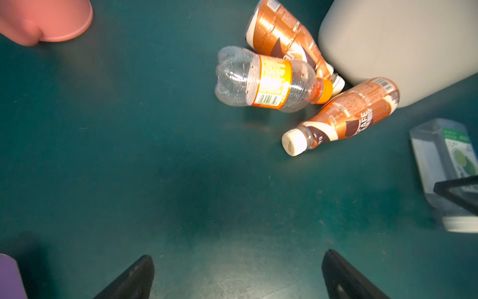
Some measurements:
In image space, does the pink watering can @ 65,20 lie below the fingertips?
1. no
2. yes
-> 1. no
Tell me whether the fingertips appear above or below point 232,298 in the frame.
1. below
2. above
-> 2. above
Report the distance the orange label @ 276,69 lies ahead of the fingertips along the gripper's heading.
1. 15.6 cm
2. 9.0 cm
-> 1. 15.6 cm
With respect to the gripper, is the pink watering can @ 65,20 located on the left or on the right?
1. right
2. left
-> 2. left
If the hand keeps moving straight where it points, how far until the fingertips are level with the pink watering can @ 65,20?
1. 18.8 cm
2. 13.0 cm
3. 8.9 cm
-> 1. 18.8 cm
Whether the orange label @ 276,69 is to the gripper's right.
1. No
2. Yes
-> 2. Yes
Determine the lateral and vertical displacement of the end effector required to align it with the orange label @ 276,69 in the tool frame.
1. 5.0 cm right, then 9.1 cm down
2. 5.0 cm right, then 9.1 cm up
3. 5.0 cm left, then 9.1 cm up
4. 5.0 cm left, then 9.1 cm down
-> 2. 5.0 cm right, then 9.1 cm up
